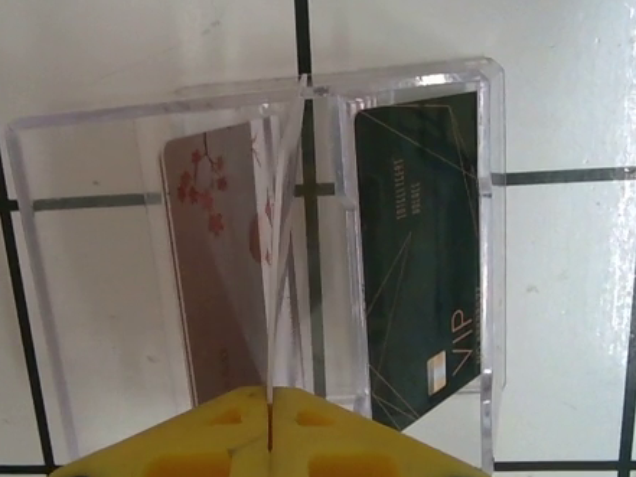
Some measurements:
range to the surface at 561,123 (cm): 17.3
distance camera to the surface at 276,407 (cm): 8.4
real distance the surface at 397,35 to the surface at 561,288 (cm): 9.4
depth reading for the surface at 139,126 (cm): 17.0
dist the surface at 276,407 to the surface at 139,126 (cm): 11.5
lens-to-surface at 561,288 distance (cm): 18.7
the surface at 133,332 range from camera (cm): 18.8
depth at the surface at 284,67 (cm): 16.6
